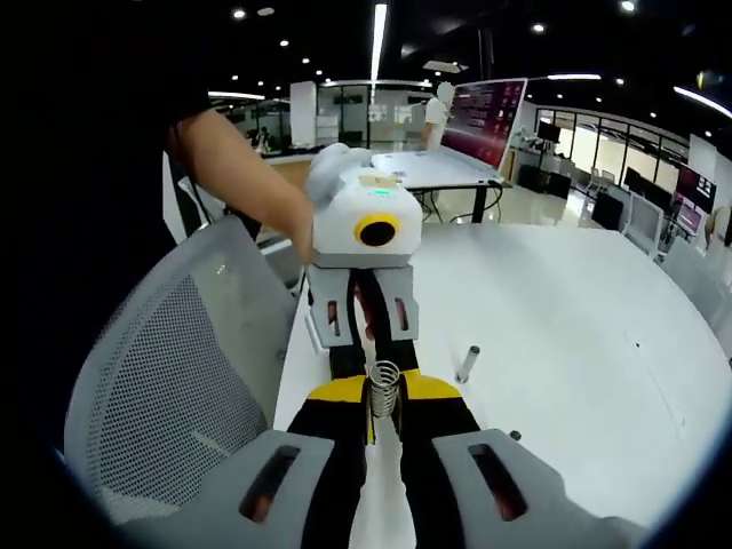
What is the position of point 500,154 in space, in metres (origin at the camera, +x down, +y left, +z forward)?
(-0.237, -0.255, 0.412)

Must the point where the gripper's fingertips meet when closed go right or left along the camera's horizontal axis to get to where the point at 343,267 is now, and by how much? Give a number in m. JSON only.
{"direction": "left", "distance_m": 0.029}

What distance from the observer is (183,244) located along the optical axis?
0.202 m

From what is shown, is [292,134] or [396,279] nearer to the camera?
[396,279]

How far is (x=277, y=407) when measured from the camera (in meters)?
0.221

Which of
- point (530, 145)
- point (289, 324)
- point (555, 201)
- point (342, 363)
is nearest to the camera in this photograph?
point (342, 363)

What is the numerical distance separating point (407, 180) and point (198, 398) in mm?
474

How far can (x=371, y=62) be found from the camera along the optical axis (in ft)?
12.279

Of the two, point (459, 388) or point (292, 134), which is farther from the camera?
point (292, 134)

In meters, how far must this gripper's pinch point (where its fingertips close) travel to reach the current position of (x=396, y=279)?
0.093

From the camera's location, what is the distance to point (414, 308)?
0.193 metres

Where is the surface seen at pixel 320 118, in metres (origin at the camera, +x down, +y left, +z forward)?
(-3.439, 1.246, 4.632)

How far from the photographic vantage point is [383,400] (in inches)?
4.73

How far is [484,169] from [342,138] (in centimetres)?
538.3

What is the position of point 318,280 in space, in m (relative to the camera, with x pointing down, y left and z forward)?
(0.008, 0.044, 0.182)

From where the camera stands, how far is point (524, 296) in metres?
0.366

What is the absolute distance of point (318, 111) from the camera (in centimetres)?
461.2

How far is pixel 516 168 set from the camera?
392.2cm

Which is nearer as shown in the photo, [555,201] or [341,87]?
[555,201]

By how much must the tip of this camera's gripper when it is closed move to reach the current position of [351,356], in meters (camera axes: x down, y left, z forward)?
(-0.002, 0.021, 0.036)

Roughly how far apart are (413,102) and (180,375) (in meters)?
5.814

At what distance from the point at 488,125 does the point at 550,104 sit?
6.231m

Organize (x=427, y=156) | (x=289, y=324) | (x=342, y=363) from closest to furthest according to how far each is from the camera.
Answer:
(x=342, y=363)
(x=289, y=324)
(x=427, y=156)

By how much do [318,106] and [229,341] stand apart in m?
5.893

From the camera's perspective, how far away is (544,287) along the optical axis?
383mm

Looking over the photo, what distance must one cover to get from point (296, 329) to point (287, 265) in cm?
62.0

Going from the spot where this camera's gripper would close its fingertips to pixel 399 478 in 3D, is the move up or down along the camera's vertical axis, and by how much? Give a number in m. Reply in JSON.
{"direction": "down", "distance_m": 0.129}
